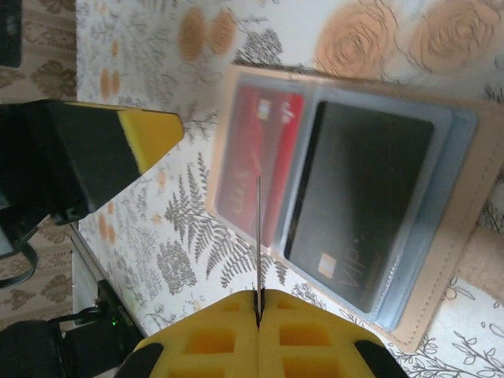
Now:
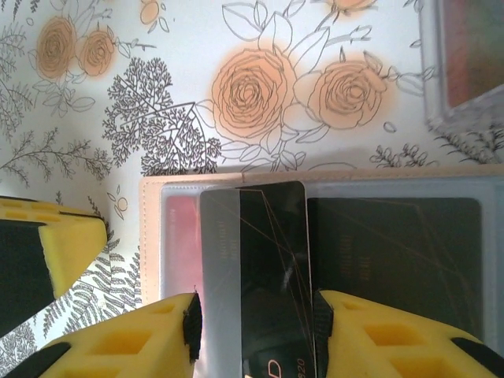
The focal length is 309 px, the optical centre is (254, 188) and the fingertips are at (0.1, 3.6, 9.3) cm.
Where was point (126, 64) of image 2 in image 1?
[244, 39]
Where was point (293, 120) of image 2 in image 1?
[393, 70]
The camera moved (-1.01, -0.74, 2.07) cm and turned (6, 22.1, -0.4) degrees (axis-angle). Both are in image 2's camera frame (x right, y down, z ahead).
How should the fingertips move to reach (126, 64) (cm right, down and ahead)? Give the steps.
In image 1: (244, 39)
Lens distortion: small
With the camera's turn undone = (244, 39) rotated by (-6, -22.1, 0.4) degrees = (121, 66)
Parallax in x = 121 - 126 = -5 px, too small to triangulate
Depth by eye ≈ 16.7 cm
Right of the camera = (x - centre x) · depth / focal length = (126 - 254) · 16.7 / 309 = -6.9 cm
Down from the camera = (y - centre y) · depth / focal length = (64 - 188) · 16.7 / 309 = -6.7 cm
Offset = (right, down, depth) - fingertips = (-6.9, -6.7, 16.7) - (0.1, 3.6, 9.3) = (-7.0, -10.3, 7.4) cm
Between the fingers? no
